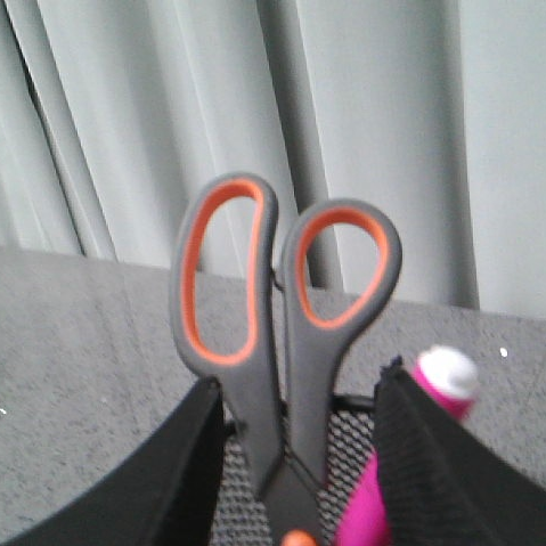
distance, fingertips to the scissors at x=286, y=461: 10 mm.
